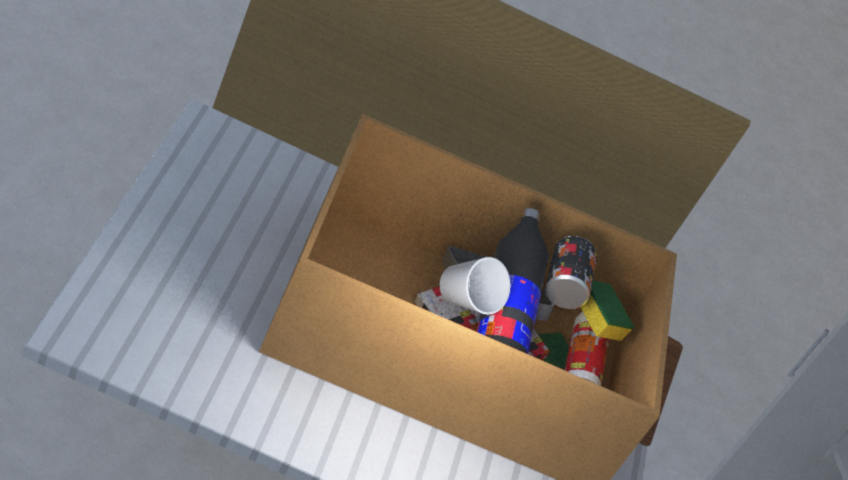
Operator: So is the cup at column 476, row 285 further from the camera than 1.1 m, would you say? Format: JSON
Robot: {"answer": true}
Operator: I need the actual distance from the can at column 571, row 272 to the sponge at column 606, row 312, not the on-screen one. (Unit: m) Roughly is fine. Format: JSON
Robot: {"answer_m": 0.1}
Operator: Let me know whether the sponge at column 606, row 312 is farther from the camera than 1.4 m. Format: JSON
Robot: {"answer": true}
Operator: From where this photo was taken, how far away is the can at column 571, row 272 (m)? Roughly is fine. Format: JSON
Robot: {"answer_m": 2.4}
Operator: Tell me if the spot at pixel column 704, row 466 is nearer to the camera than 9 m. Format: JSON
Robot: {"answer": true}
